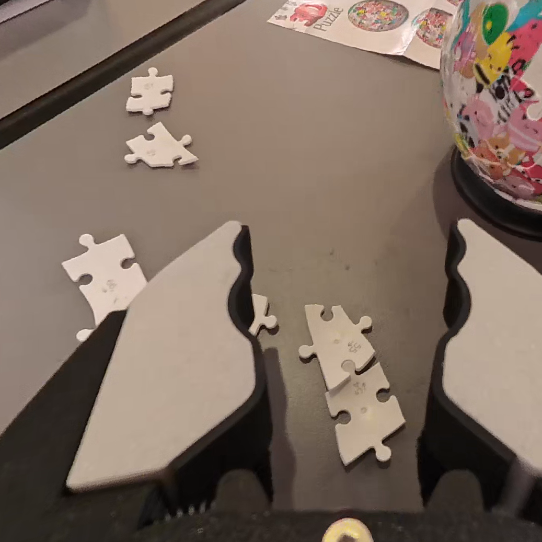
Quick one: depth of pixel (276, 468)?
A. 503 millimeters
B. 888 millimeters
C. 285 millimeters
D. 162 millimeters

D

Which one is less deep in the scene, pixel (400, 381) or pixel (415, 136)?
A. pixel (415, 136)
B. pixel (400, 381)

B

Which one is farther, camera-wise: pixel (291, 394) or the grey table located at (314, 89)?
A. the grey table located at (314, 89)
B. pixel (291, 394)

A

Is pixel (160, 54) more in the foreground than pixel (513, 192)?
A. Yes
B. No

B

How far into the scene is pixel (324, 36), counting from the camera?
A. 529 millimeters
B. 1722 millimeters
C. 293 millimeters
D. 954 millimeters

C

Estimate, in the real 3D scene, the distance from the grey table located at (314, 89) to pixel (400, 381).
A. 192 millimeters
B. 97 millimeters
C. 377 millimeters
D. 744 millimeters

A

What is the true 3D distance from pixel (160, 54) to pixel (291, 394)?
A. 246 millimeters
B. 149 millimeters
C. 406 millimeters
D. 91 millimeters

A

